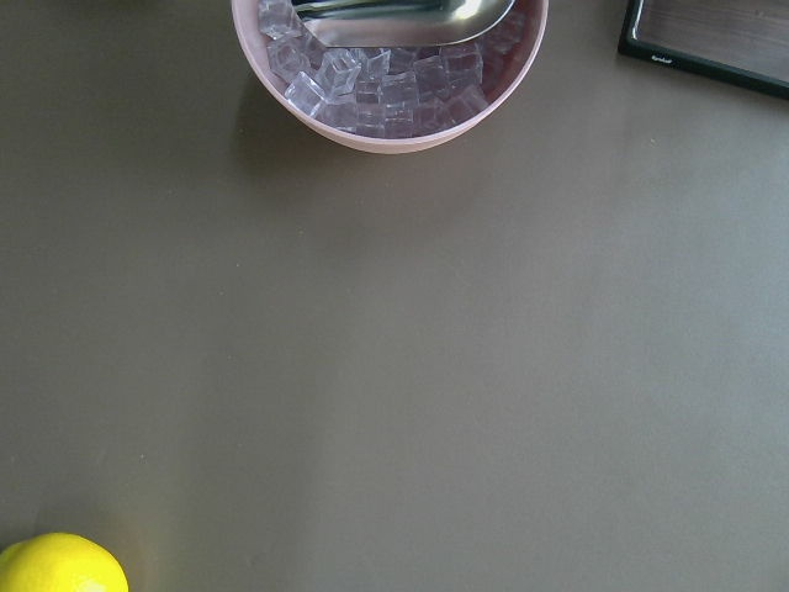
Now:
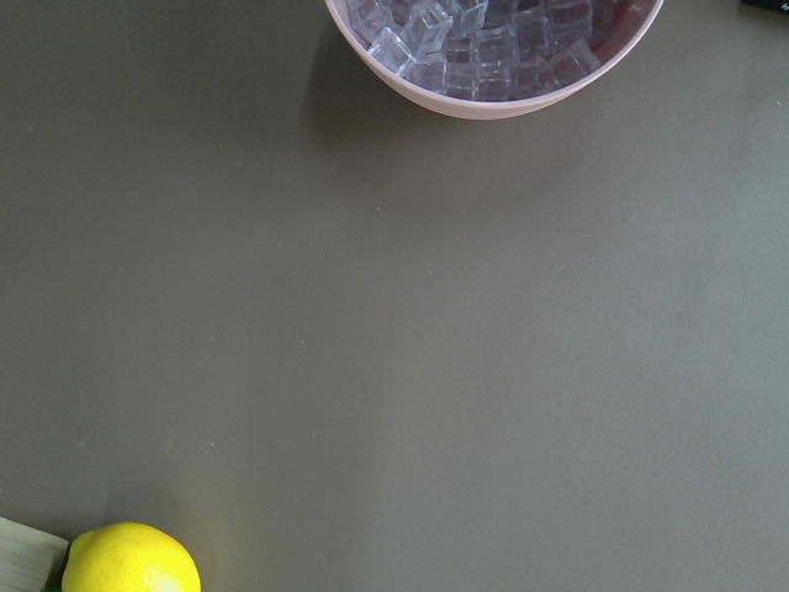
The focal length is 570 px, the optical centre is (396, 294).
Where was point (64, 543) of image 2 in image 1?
out of view
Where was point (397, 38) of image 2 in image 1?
[311, 82]
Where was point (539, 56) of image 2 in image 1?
[436, 98]
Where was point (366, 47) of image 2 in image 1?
[283, 89]
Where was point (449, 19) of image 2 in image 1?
[357, 65]
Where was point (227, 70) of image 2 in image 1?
[159, 106]
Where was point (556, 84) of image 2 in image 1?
[453, 123]
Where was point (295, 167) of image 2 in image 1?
[223, 194]
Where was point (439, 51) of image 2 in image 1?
[350, 92]
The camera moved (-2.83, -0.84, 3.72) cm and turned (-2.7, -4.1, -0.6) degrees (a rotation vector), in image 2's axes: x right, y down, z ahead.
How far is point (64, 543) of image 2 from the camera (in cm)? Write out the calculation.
Same point in image 1: out of view, so can't triangulate
Depth by eye: about 39.3 cm
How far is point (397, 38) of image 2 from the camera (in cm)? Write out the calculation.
Same point in image 1: (311, 82)
Lens distortion: small
Without the rotation = (311, 82) rotated by (2.7, 4.1, 0.6) degrees = (354, 52)
Parallax in x = 354 - 397 = -43 px
Pixels from centre = 354 - 396 = -42 px
Depth = (focal length * move right - pixels from centre * move ahead) / parallax = (570 * (-2.83) - (-42) * 3.72) / (-43) = (-1613.1 - (-156.24)) / (-43) = -1456.86 / (-43) = 33.9 cm
